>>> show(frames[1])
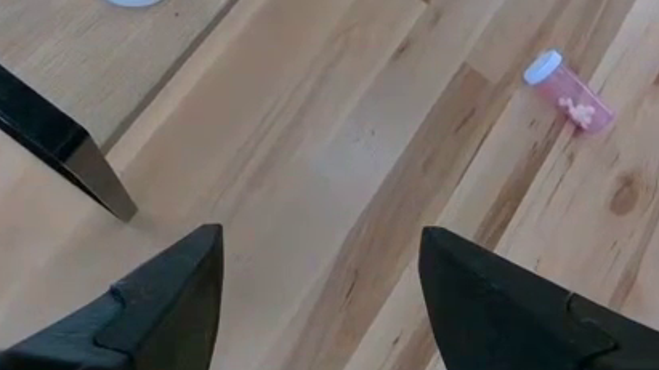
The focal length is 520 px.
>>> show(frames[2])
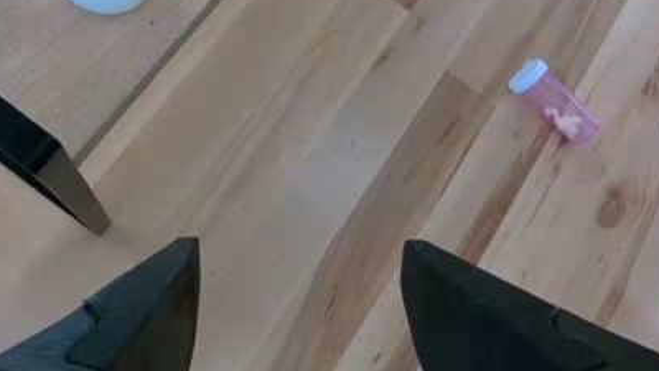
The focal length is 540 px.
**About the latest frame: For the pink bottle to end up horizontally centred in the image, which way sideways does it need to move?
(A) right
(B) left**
(B)

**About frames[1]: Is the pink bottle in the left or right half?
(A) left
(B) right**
(B)

